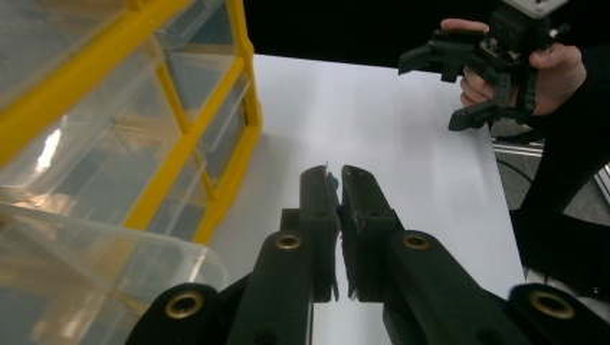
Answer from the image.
Prompt: At what distance from the camera does the spot at column 205, row 181 appear?
Response: ~11.6 in

Prompt: Am I right that the spot at column 415, row 253 is closer to the camera than the spot at column 33, row 301, or not? Yes or no?
Response: yes

Prompt: Compute the norm of the vector from the spot at column 325, row 75 to the spot at column 213, row 69.
Response: ~10.6 in

Prompt: What distance separates the spot at column 210, row 171 from the camera?
Response: ~12.2 in

Prompt: Give the 3D distance separating the spot at column 288, row 94 and the spot at column 205, row 181.
Response: ~9.1 in

Prompt: How far into the scene is the spot at column 288, row 94, counting from the camera?
Response: ~18.7 in

Prompt: Quick one: the spot at column 213, row 69 or the spot at column 325, row 75, which is farther out from the camera?
Response: the spot at column 325, row 75

